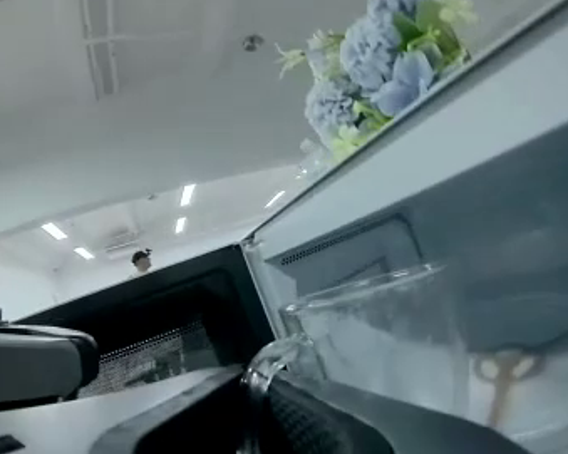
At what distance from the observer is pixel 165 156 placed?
8.488ft

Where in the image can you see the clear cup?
(392,314)

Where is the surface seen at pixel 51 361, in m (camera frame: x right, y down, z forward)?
(-0.105, 0.061, 0.079)

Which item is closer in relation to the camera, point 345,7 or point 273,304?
point 273,304

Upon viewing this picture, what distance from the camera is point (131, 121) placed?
2.41 metres

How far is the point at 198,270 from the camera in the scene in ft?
0.77

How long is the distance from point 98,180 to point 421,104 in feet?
9.70

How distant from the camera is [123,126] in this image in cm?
237.0

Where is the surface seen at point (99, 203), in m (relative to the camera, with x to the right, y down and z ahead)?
(-1.906, -0.263, 2.241)

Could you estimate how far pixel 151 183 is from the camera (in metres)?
2.52

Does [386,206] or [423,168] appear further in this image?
[386,206]

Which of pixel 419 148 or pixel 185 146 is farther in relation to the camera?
pixel 185 146

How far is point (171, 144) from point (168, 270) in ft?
9.27

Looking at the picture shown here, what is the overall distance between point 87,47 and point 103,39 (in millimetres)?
166

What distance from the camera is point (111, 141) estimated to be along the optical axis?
230.7 centimetres

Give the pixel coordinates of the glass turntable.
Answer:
[560, 382]

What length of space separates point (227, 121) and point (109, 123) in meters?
1.36

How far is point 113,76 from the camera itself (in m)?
2.09

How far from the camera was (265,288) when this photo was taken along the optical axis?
250mm
